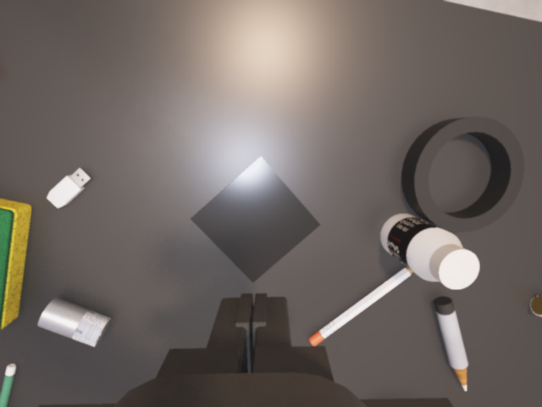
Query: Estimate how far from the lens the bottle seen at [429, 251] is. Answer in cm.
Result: The bottle seen at [429, 251] sits 25.0 centimetres from the camera.
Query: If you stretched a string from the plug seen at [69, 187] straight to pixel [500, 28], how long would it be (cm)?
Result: The estimated distance from pixel [500, 28] to the plug seen at [69, 187] is 39.7 centimetres.
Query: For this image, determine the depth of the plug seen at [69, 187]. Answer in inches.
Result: The plug seen at [69, 187] has a depth from the camera of 10.9 inches.
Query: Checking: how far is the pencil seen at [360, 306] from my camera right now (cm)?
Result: The distance between the lens and the pencil seen at [360, 306] is 32.3 centimetres.
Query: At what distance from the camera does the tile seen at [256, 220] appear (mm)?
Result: Measured from the camera, the tile seen at [256, 220] is 303 millimetres away.
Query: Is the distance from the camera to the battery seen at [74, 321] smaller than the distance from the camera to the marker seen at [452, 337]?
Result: Yes.
